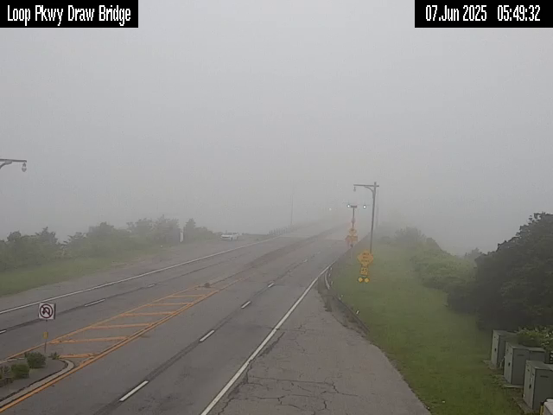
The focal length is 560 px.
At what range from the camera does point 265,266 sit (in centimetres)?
4756

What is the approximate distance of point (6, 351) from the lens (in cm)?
1806

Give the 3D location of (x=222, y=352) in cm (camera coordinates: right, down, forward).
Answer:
(-187, 500, 1919)

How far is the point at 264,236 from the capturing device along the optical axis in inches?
3046

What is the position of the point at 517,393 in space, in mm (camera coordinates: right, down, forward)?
(6726, 5205, 15523)

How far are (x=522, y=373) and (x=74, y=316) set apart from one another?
17786mm

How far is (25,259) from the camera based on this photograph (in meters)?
38.1

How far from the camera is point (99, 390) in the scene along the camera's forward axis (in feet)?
47.1

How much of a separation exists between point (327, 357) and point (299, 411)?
19.1 ft

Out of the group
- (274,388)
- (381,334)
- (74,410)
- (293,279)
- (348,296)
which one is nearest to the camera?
(74,410)

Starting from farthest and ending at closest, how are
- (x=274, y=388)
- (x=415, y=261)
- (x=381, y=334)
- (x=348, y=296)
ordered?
1. (x=415, y=261)
2. (x=348, y=296)
3. (x=381, y=334)
4. (x=274, y=388)

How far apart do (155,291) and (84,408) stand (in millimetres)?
19269

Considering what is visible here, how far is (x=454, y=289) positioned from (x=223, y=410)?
18.9m

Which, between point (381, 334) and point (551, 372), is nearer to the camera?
point (551, 372)

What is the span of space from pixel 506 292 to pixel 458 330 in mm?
3183

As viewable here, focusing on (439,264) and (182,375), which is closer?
(182,375)

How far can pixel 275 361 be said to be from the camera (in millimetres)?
18266

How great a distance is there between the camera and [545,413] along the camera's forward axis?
39.2 ft

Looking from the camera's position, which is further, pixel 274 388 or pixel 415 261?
pixel 415 261

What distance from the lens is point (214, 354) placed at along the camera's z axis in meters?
18.9

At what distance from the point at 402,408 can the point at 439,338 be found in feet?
29.1

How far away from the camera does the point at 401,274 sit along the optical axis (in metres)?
43.5

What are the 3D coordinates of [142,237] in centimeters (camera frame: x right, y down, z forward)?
(-1398, 310, 5778)
